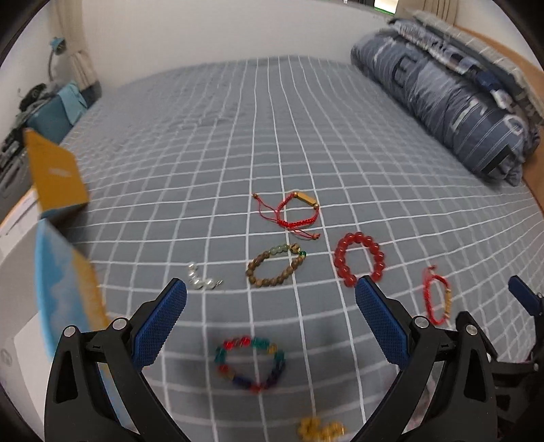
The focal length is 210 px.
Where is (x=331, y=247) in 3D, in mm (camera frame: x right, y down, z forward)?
(75, 29, 249)

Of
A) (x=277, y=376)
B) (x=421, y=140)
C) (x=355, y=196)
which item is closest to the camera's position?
(x=277, y=376)

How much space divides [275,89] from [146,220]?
0.62 meters

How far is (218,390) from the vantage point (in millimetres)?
150

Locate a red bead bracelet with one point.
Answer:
[358, 258]

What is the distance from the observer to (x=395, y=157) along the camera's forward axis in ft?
1.27

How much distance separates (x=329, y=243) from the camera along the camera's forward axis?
25.2 cm

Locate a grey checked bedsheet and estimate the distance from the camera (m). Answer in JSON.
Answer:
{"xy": [237, 135], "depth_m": 0.433}

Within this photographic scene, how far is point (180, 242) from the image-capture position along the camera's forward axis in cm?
25.3

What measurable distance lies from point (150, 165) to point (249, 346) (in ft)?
1.27

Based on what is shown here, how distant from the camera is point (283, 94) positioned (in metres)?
0.61

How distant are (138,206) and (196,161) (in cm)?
14.1

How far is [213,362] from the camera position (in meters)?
0.17

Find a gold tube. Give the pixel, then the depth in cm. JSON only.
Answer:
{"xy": [306, 199], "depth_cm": 29.3}

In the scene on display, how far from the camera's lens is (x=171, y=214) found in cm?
28.6

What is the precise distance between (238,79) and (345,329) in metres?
0.88

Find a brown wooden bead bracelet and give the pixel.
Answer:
(275, 268)

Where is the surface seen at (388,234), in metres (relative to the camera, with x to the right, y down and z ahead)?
(0.164, 0.015, 0.260)

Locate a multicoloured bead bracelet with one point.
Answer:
(250, 364)

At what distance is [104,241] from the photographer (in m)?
0.25

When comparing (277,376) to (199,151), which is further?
(199,151)
